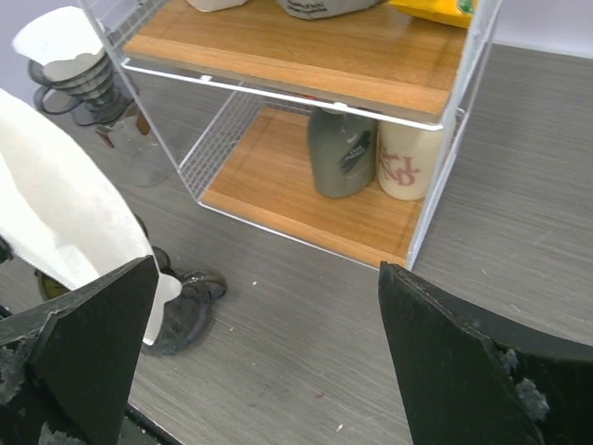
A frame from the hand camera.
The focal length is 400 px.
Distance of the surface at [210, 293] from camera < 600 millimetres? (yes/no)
Yes

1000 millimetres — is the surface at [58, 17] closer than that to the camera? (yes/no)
Yes

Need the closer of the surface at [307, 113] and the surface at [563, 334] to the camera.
The surface at [563, 334]

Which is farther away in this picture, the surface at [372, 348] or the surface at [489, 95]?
The surface at [489, 95]

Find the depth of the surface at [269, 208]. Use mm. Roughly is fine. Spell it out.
Five hundred thirty-four millimetres

